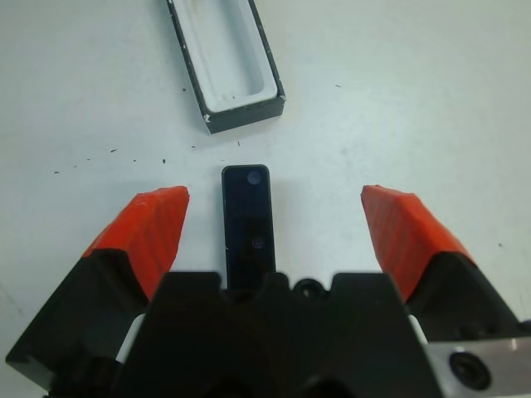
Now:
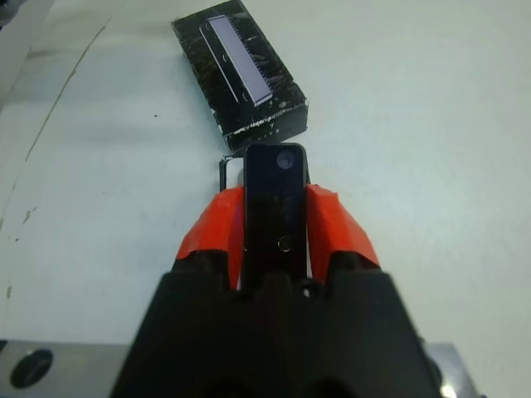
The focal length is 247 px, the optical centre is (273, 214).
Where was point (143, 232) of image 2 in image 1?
[97, 53]
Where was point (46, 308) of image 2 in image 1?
[25, 136]
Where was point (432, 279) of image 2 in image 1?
[353, 51]
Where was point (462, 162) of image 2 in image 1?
out of view
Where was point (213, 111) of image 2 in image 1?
moved
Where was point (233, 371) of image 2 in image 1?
on the gripper
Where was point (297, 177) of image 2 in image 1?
moved
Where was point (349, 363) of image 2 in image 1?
on the gripper
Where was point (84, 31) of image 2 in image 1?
out of view
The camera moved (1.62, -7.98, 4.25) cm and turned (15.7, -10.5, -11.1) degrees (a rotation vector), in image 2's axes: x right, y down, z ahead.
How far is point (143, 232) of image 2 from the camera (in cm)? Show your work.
Match in image 1: (97, 53)
Lens distortion: small
With the camera's turn undone = (97, 53) rotated by (-15.7, 10.5, 11.1) degrees = (195, 126)
Disparity in y = 126 - 232 = -106 px
Pixels from centre = 126 - 214 = -88 px
Depth = (focal length * move down - pixels from centre * move ahead) / disparity = (247 * (-7.98) - (-88) * 4.25) / (-106) = (-1971.06 - (-374)) / (-106) = -1597.06 / (-106) = 15.1 cm
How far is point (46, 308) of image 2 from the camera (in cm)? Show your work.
Match in image 1: (25, 136)
Lens distortion: too large to triangulate
Depth by eye ≈ 13.6 cm
